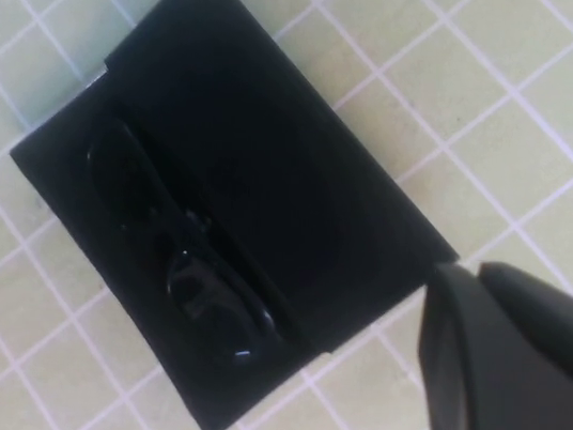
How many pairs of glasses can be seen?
There is one pair of glasses.

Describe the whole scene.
An open black case or box sits at an angle on cream tiles with pale grout lines. A pair of dark, shiny glasses rests in its left part. A blurry dark gripper part comes in from the lower right corner.

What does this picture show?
A pair of dark glasses lies in an open black case or box on a tiled surface, with a dark gripper at the lower right.

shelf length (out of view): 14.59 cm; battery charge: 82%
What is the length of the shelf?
14.59 cm

I'd like to know the width of the case at (x=316, y=173).
16.7cm

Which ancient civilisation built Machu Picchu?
The Inca

